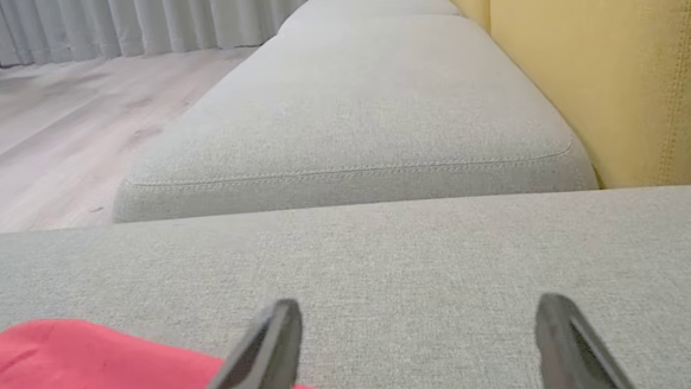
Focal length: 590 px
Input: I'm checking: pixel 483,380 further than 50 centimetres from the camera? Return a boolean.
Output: False
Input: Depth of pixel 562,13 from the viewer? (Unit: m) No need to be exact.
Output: 0.84 metres
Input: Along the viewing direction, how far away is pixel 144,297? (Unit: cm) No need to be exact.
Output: 33 centimetres
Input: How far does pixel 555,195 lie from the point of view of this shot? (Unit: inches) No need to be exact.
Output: 18 inches
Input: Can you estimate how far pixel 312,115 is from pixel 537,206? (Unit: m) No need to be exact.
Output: 0.38 metres
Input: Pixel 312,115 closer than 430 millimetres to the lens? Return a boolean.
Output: False
